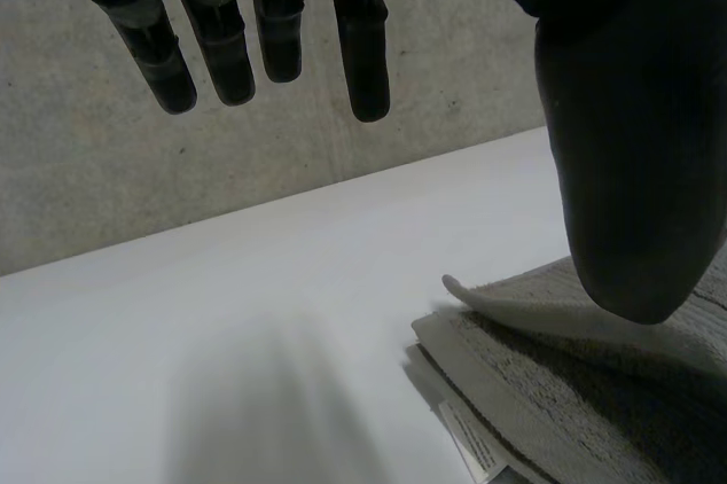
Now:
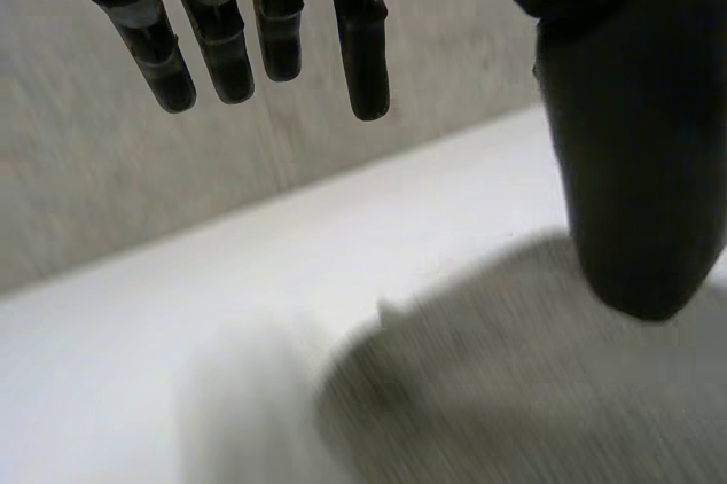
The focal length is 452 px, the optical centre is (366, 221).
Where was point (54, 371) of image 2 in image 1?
[117, 324]
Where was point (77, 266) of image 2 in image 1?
[138, 233]
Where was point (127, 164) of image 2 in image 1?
[193, 139]
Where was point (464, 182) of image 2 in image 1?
[524, 180]
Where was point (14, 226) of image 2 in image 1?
[86, 189]
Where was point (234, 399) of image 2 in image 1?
[291, 364]
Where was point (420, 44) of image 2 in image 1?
[485, 40]
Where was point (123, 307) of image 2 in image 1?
[181, 273]
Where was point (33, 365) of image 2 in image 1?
[98, 317]
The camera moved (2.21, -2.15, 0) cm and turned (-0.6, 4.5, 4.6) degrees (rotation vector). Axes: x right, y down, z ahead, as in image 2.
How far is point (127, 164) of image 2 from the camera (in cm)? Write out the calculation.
Match in image 1: (193, 139)
Lens distortion: small
Corrected for the turn = (193, 139) rotated by (0.6, -4.5, -4.6) degrees = (144, 147)
Shift in x = 144 − 127 = 17 px
Pixels from centre = 144 − 366 = -222 px
Depth = (focal length × move right − pixels from centre × move ahead) / shift = (452 × 2.21 − (-222) × 0) / 17 = (998.92 − 0) / 17 = 998.92 / 17 = 58.8 cm
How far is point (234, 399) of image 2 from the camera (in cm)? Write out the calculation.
Match in image 1: (291, 364)
Lens distortion: small
Corrected for the turn = (291, 364) rotated by (0.6, -4.5, -4.6) degrees = (266, 368)
Shift in x = 266 − 234 = 32 px
Pixels from centre = 266 − 366 = -100 px
Depth = (focal length × move right − pixels from centre × move ahead) / shift = (452 × 2.21 − (-100) × 0) / 32 = (998.92 − 0) / 32 = 998.92 / 32 = 31.2 cm
